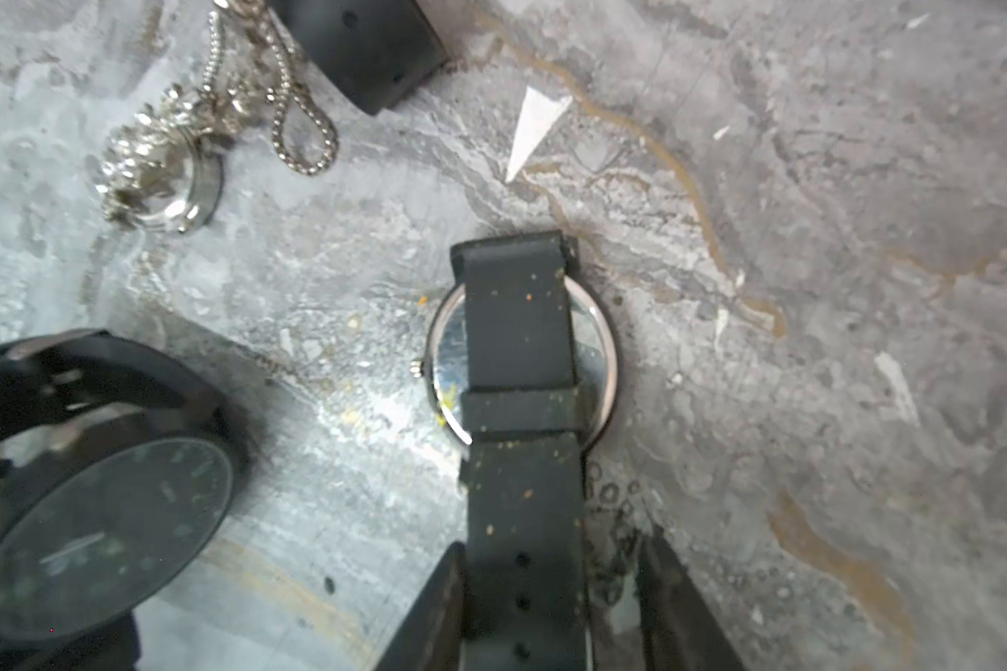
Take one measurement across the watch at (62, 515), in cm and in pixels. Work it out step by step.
Actual size ~ 5.9 cm
Edges: (32, 339), (83, 630)
Size in pixels = sqrt((83 - 32)**2 + (630 - 339)**2) = 295 px
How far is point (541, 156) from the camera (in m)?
0.11
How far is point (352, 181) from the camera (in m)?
0.12
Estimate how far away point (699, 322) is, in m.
0.10
